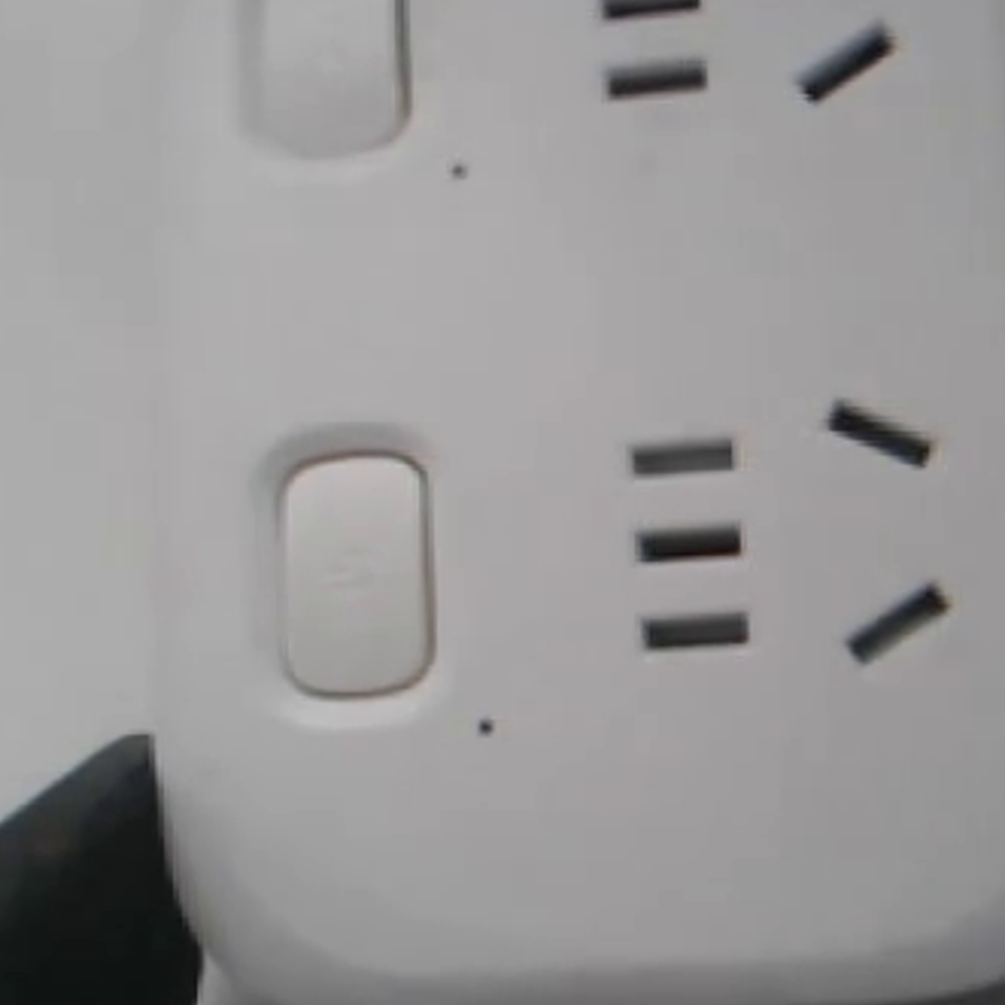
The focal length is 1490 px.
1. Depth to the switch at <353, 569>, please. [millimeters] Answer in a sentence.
Measured from the camera, the switch at <353, 569> is 105 mm away.
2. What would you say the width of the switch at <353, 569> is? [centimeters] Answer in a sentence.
For the switch at <353, 569>, the width is 1.1 cm.
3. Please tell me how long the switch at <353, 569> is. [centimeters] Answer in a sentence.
The longest side of the switch at <353, 569> is approximately 1.7 cm.
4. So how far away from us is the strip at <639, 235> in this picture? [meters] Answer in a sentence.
The camera is separated from the strip at <639, 235> by 0.106 m.
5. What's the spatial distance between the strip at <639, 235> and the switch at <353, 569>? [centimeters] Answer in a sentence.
Between the strip at <639, 235> and the switch at <353, 569>, the distance is 3.1 cm.
